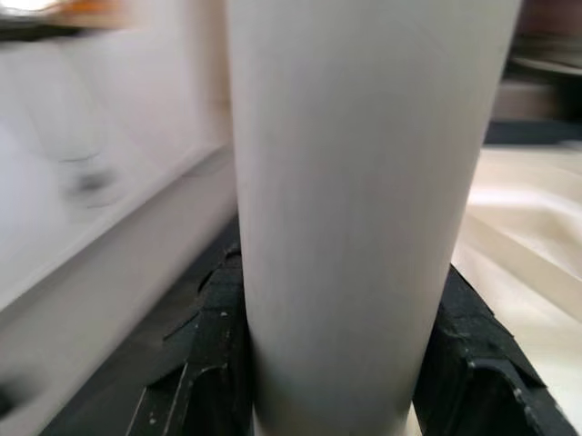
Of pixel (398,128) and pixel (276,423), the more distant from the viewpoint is pixel (276,423).
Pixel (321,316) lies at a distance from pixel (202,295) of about 28 millimetres.
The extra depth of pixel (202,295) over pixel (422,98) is 26 millimetres.
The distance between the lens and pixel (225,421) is 63 millimetres.
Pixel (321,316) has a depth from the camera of 56 millimetres.
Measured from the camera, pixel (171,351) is 62 millimetres away.
